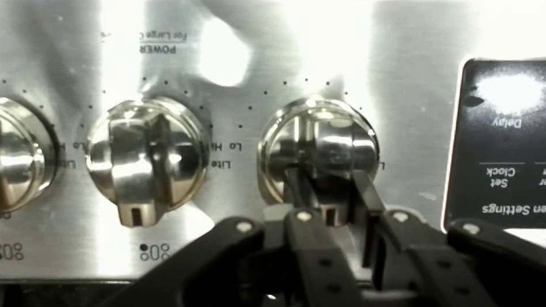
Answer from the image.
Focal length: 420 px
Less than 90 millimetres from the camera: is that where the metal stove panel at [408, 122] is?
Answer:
nope
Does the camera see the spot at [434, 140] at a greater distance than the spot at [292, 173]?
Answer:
yep
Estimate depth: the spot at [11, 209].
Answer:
about 183 millimetres
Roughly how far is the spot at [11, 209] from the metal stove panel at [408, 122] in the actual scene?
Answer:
about 183 millimetres
